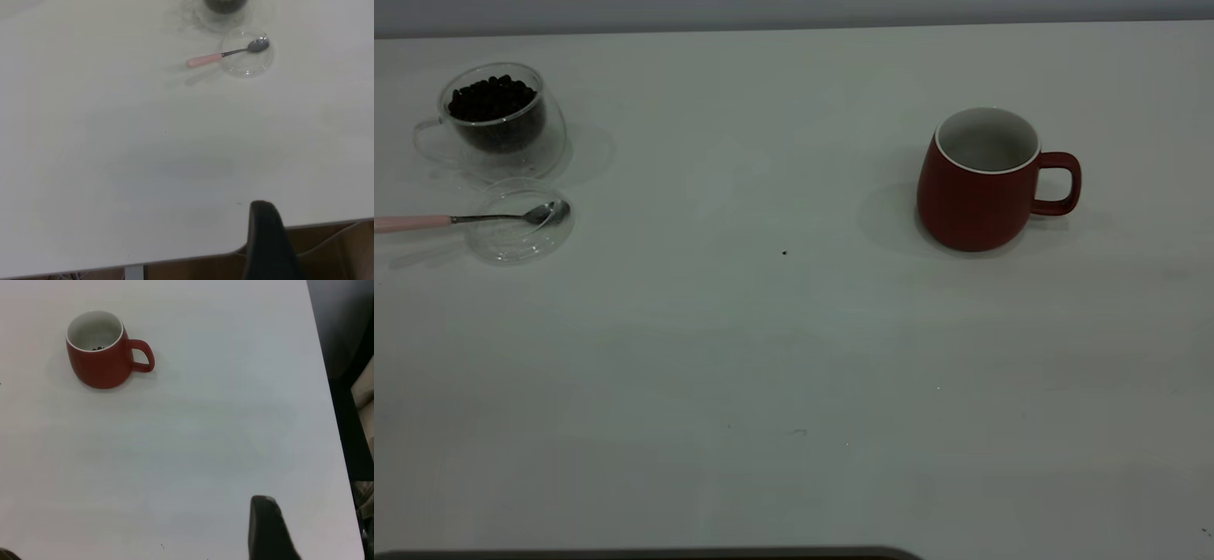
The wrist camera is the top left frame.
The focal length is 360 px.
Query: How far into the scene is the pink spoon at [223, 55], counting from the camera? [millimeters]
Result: About 567 mm.
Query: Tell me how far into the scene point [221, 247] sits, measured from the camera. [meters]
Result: About 0.446 m.
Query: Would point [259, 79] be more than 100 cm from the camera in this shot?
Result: No.
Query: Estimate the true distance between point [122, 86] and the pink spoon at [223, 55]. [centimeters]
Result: About 16.4 cm.
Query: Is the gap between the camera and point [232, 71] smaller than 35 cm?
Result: No.
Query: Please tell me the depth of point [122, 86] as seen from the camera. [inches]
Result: About 22.0 in.
